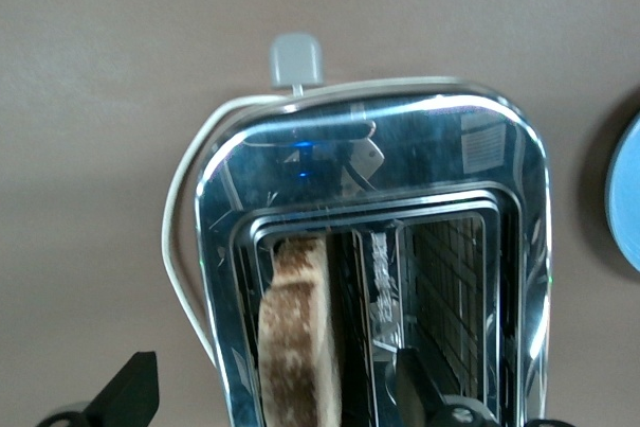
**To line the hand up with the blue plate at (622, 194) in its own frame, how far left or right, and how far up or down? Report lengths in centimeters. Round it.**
28 right and 5 up

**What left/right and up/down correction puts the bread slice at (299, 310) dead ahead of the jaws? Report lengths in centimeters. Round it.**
1 right and 3 up

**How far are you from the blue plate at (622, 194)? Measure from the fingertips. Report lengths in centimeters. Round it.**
34

